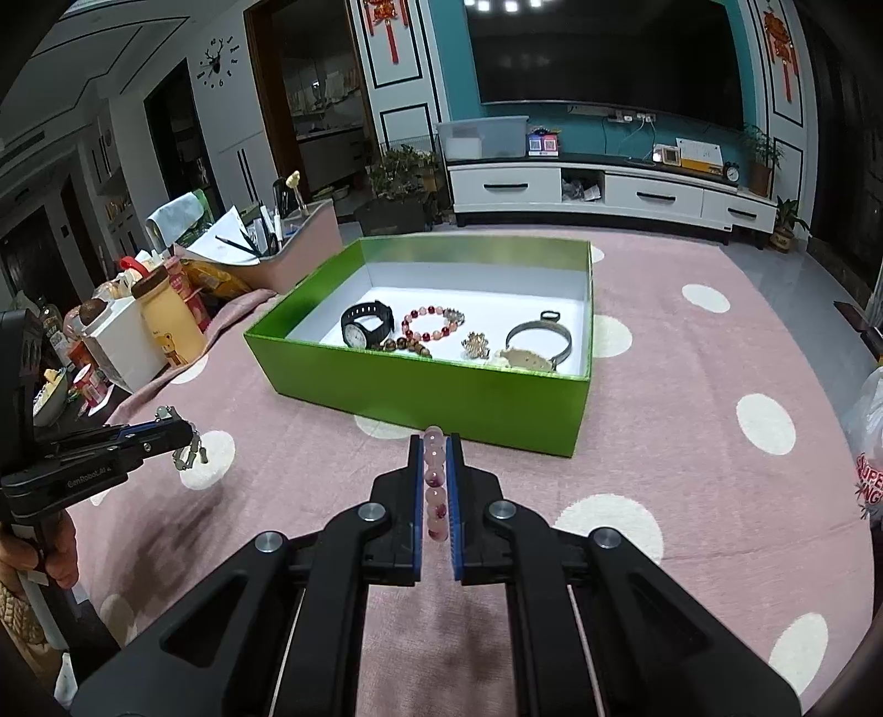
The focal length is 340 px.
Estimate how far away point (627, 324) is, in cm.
30.7
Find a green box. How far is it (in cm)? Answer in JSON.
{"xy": [489, 404], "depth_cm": 20.2}
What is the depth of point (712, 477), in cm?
16.7
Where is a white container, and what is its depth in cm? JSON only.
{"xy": [501, 135], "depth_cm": 146.7}
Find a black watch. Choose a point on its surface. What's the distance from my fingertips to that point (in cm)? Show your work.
Where the fingertips would meet: at (439, 451), depth ≈ 12.9 cm
Black watch: at (357, 337), depth ≈ 32.2 cm
Ahead = object depth - fingertip depth = 32.2 - 12.9 = 19.3 cm
Right of the fingertips ≈ -7.8 cm
Down from the fingertips ≈ -5.6 cm
Straight-line distance = √(ahead² + right² + down²) = √(19.3² + (-7.8)² + (-5.6)²) = 21.6 cm
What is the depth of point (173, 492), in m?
0.22
